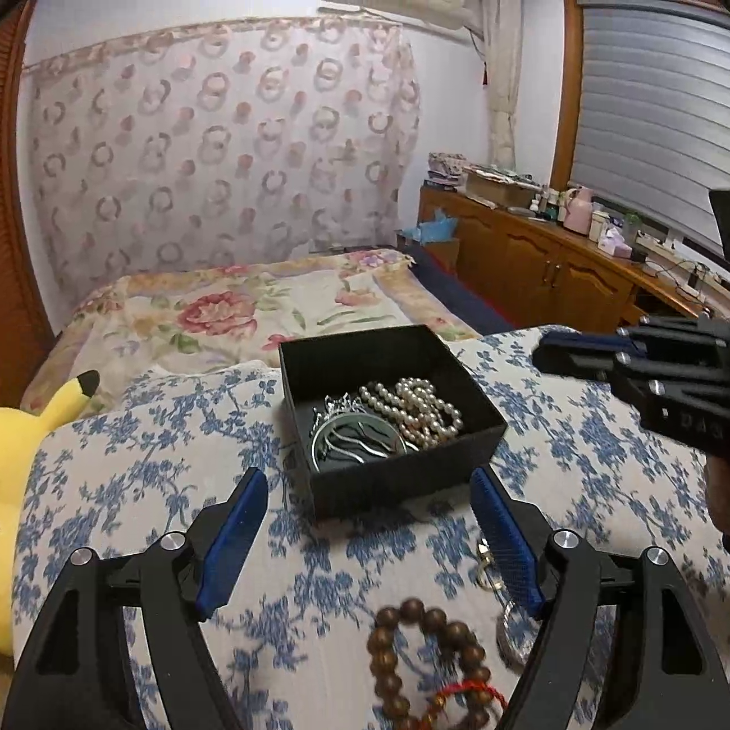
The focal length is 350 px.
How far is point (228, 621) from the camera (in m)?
0.149
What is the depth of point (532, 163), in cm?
160.8
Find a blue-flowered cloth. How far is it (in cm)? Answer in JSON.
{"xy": [119, 477], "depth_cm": 21.1}
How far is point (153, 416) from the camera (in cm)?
26.3
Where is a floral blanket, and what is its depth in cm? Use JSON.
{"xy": [206, 320], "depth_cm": 93.7}
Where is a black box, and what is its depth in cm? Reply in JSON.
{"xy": [334, 366], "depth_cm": 28.5}
